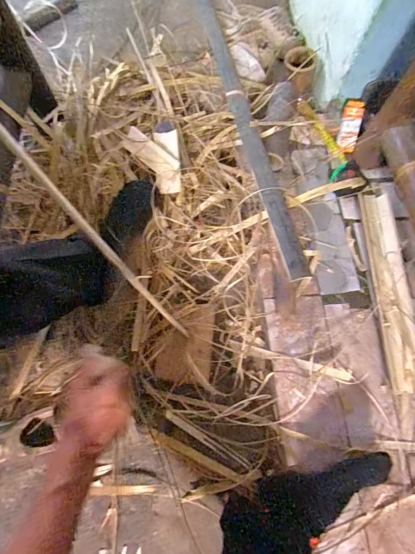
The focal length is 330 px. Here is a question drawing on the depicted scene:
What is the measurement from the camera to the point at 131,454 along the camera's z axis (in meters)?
0.655

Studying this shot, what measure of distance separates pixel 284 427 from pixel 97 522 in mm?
396

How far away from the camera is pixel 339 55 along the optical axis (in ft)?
2.514

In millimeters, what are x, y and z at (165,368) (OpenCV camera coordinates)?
(-84, 183, 653)

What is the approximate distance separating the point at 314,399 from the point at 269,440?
0.122m

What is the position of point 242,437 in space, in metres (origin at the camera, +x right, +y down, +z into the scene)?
(0.070, 0.320, 0.649)

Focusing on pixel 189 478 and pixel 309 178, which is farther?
pixel 309 178

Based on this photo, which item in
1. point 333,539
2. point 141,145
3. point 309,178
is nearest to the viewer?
point 333,539

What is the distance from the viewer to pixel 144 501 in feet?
2.053

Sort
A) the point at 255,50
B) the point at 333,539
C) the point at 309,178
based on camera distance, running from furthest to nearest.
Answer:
the point at 255,50 → the point at 309,178 → the point at 333,539

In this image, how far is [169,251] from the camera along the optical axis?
29.07 inches

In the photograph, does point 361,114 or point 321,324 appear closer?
point 321,324

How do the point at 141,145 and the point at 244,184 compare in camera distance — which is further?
the point at 244,184

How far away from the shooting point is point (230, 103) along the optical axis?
78.8cm

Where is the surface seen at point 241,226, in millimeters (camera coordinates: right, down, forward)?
(77, -115, 738)

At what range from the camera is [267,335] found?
2.307 feet

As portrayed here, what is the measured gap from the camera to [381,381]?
2.196ft

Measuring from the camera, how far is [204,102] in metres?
0.837

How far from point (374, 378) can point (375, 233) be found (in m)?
0.323

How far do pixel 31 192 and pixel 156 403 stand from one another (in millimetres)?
549

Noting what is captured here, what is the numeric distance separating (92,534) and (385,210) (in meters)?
0.908

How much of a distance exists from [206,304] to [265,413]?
0.249m

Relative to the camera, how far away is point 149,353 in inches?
26.32
